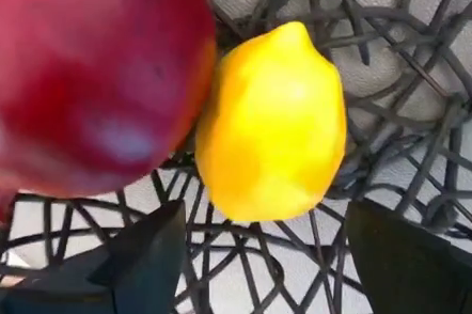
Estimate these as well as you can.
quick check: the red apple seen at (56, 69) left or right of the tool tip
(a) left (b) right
a
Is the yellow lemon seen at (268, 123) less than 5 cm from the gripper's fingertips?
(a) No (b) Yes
b
